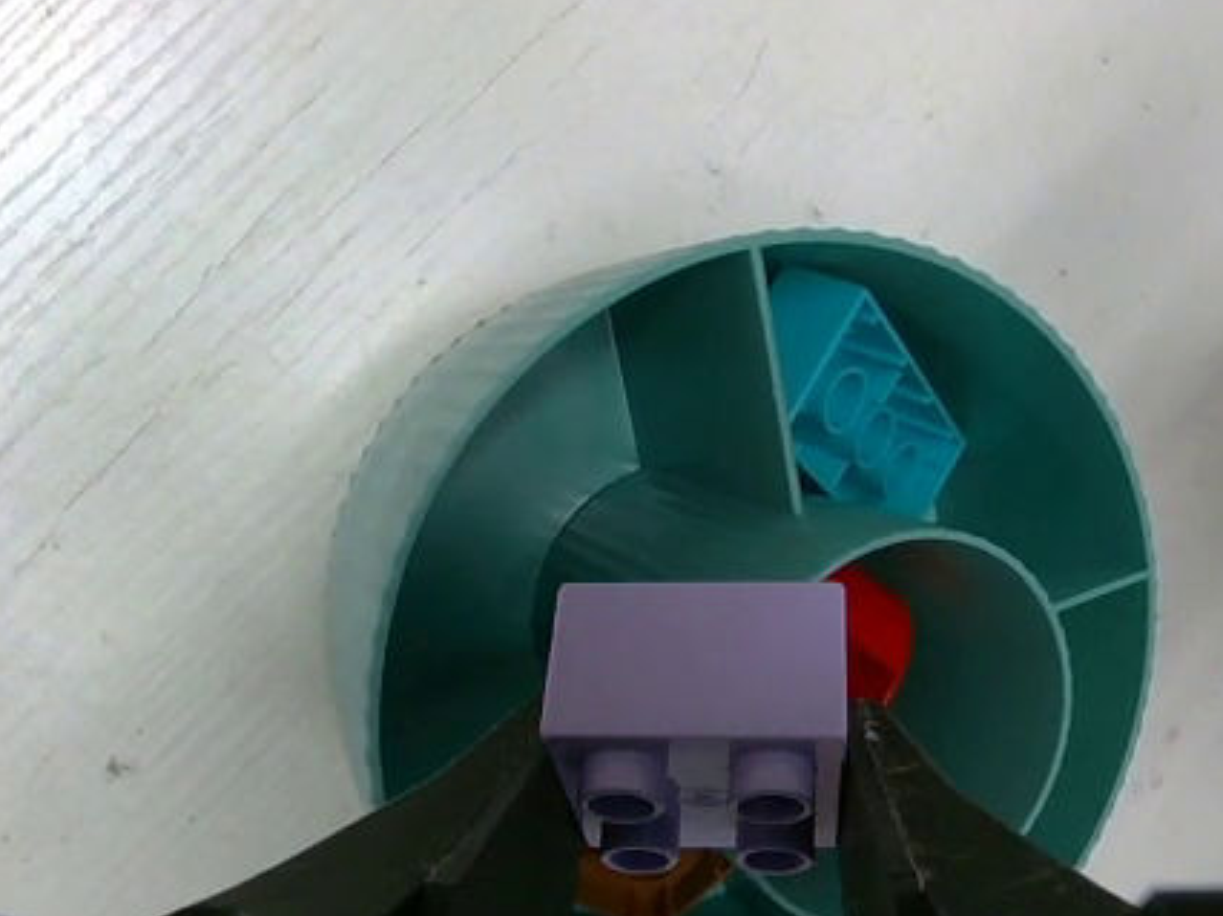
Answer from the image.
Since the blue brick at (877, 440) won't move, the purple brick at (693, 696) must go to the right in the image to meet it.
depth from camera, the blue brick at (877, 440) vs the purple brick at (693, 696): farther
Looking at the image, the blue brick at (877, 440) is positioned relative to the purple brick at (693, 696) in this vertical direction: up.
